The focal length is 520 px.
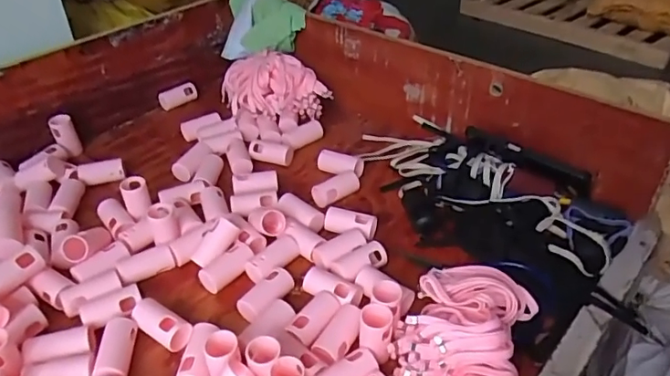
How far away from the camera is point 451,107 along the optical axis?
77.6cm

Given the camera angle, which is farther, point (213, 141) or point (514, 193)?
point (213, 141)

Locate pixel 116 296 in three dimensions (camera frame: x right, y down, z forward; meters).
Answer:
(-0.236, 0.117, 0.566)

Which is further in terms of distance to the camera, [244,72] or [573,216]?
[244,72]

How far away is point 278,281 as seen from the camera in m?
0.577

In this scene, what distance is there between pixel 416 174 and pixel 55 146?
0.555m

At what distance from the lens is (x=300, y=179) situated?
30.55 inches

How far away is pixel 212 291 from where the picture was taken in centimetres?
59.9

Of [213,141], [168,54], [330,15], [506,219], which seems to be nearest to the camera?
[506,219]

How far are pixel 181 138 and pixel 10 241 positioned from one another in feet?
1.024

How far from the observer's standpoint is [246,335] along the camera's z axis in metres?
0.519

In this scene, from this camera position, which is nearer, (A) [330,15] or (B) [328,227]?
(B) [328,227]

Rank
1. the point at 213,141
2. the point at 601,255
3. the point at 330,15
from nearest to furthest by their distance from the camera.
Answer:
the point at 601,255 < the point at 213,141 < the point at 330,15

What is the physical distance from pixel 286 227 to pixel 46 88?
1.483 ft

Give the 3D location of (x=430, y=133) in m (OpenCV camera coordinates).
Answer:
(0.149, -0.085, 0.822)

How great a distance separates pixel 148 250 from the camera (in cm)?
62.8

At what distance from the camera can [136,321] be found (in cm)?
54.9

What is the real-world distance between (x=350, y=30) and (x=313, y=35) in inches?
3.63

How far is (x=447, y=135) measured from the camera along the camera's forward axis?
0.800 meters

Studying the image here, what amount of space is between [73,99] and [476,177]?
647 mm

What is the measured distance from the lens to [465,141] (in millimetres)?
742

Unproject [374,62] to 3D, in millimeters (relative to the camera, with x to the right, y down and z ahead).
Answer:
(61, -194, 810)

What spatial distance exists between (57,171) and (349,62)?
0.467 m
